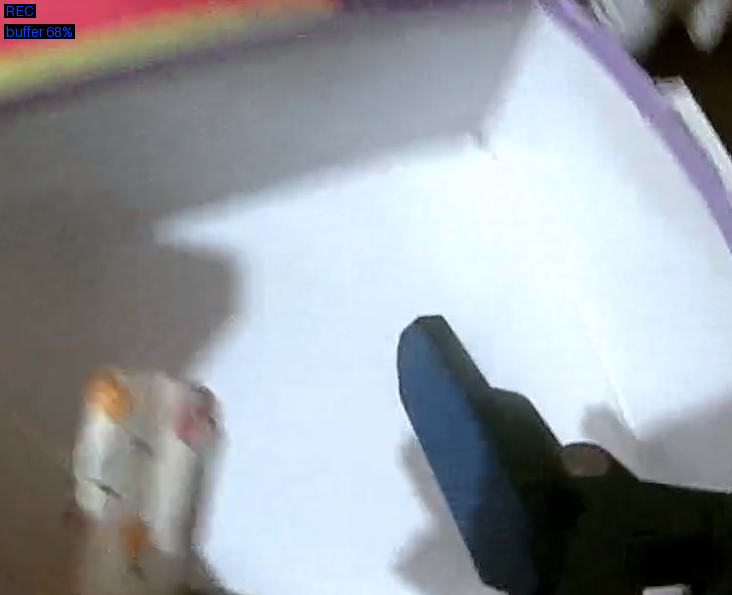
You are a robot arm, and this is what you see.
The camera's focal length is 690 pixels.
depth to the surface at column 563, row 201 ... 0.339 meters
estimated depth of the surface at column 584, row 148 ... 0.313 meters
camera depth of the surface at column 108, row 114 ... 0.258 meters
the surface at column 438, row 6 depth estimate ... 0.283 meters
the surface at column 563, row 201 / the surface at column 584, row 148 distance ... 0.034 meters
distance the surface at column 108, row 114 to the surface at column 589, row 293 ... 0.242 meters
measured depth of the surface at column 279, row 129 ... 0.315 meters
